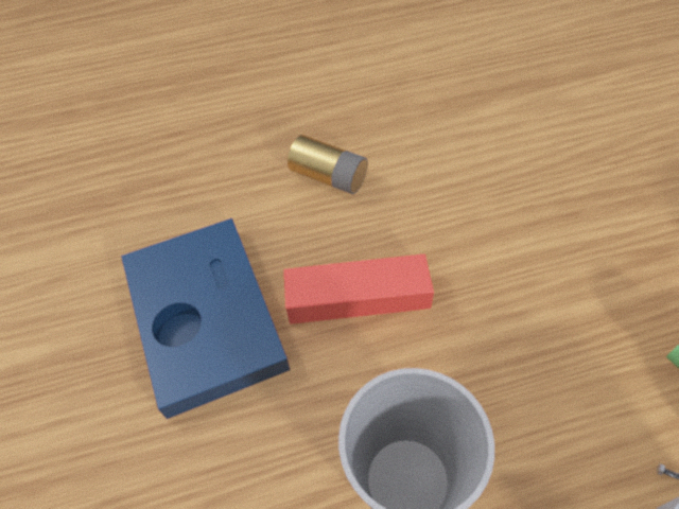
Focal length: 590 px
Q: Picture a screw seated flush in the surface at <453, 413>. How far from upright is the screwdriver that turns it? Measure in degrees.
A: about 82°
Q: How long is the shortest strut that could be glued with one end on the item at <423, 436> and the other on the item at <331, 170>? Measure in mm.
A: about 199 millimetres
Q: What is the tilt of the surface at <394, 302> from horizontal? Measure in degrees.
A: about 90°
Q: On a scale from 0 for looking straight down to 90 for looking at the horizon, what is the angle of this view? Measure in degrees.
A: about 34°
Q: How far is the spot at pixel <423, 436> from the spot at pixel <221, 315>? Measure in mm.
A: about 163 millimetres
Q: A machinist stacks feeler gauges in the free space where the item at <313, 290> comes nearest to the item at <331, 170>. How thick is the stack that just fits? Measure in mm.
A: about 77 millimetres
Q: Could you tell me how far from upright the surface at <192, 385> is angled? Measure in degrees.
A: about 90°
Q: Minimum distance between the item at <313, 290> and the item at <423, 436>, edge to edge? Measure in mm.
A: about 88 millimetres
